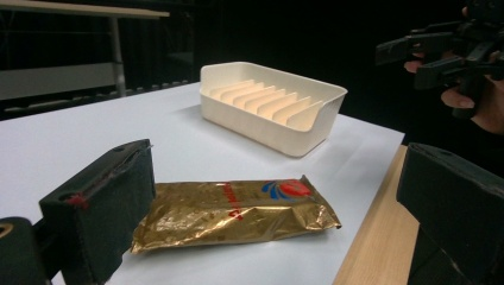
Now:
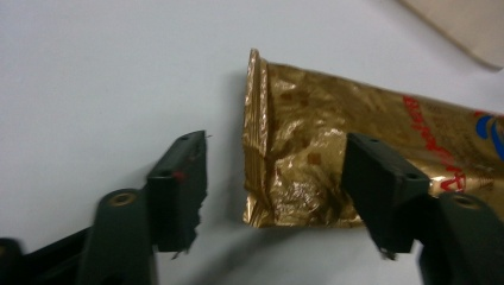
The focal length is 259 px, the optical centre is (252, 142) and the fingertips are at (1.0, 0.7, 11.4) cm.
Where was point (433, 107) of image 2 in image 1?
[238, 184]
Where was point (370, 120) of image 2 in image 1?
[200, 197]
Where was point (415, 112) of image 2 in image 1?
[228, 188]
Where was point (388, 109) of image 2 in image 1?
[212, 190]
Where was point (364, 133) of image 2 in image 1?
[194, 203]
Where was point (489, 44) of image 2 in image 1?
[285, 146]
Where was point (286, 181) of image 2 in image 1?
[152, 232]
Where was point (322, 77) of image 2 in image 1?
[178, 184]
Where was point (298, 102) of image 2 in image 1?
[163, 198]
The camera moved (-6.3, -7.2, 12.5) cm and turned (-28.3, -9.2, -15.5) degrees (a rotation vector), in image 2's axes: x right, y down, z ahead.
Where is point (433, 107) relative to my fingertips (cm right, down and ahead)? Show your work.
Match in image 1: (238, 184)
Lens distortion: small
Without the rotation = (238, 184) rotated by (28.3, 9.2, 15.5) degrees = (287, 54)
Shift in x = 287 − 433 = -146 px
Pixels from centre = 287 − 252 = 35 px
Depth = (focal length × move right − pixels from centre × move ahead) / shift = (259 × (-6.3) − 35 × 12.5) / (-146) = (-1631.7 − 437.5) / (-146) = -2069.2 / (-146) = 14.2 cm
Right of the camera = (x − centre x) × depth / focal length = (433 − 252) × 14.2 / 259 = 9.9 cm
Down from the camera = (y − centre y) × depth / focal length = (107 − 142) × 14.2 / 259 = -1.9 cm
From the fingertips = (right, down, depth) − fingertips = (9.9, -1.9, 14.2) − (1.0, 0.7, 11.4) = (8.9, -2.6, 2.8) cm
If I closed now, would that point be between the fingertips? no
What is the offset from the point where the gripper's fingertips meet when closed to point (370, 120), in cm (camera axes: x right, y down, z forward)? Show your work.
Match in image 1: (200, 197)
Lens distortion: small
Without the rotation = (200, 197) rotated by (28.3, 9.2, 15.5) degrees = (247, 57)
Shift in x = 247 − 370 = -123 px
Pixels from centre = 247 − 252 = -5 px
Depth = (focal length × move right − pixels from centre × move ahead) / shift = (259 × (-6.3) − (-5) × 12.5) / (-123) = (-1631.7 − (-62.5)) / (-123) = -1569.2 / (-123) = 12.8 cm
Right of the camera = (x − centre x) × depth / focal length = (370 − 252) × 12.8 / 259 = 5.8 cm
Down from the camera = (y − centre y) × depth / focal length = (120 − 142) × 12.8 / 259 = -1.1 cm
From the fingertips = (right, down, depth) − fingertips = (5.8, -1.1, 12.8) − (1.0, 0.7, 11.4) = (4.8, -1.8, 1.4) cm
If I closed now, would that point be between the fingertips? no
